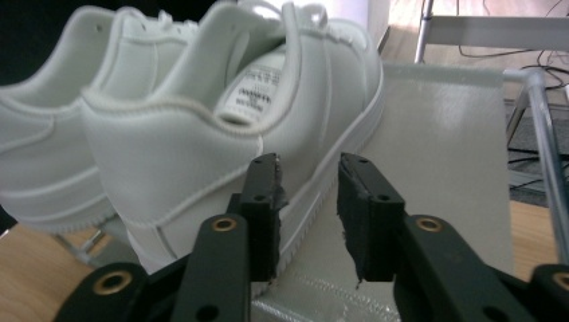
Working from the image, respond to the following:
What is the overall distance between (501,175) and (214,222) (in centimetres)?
19.0

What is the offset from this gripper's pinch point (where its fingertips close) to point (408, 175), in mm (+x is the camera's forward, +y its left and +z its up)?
(85, -76, -3)

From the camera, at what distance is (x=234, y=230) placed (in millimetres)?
67

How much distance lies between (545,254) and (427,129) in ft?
0.822

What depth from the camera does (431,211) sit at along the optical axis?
17.6 centimetres

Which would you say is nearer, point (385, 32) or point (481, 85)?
point (481, 85)

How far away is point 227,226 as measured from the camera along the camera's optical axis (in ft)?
0.233

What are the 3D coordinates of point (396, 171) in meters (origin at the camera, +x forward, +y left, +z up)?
(0.202, -0.078, -0.007)

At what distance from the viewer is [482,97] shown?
0.235 m

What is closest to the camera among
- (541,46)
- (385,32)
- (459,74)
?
(459,74)

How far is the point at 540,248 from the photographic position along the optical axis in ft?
1.088

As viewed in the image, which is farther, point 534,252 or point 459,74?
point 534,252

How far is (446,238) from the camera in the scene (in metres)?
0.063

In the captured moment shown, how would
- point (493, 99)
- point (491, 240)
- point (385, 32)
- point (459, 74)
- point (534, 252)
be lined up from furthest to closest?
point (385, 32)
point (534, 252)
point (459, 74)
point (493, 99)
point (491, 240)

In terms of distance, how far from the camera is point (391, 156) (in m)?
0.212

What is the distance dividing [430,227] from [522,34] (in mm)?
1723

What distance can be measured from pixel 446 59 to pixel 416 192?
199.2 centimetres

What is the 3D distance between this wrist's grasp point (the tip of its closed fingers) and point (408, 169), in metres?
0.117

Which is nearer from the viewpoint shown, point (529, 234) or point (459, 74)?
point (459, 74)

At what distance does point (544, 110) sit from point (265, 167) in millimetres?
232

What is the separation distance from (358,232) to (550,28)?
1728 millimetres

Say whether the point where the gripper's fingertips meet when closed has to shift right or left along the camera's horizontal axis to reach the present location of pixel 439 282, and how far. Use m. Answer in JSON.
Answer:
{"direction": "right", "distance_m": 0.019}

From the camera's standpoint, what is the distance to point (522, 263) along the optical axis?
0.323 metres

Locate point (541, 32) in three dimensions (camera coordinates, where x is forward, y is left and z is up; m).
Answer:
(1.276, -1.131, 0.562)

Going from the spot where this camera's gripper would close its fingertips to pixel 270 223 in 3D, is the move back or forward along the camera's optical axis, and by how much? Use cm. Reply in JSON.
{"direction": "back", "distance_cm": 3.7}

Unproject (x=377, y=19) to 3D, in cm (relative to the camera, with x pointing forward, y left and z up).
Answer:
(173.2, -56.0, 84.3)

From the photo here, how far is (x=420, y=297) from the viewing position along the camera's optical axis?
0.208ft
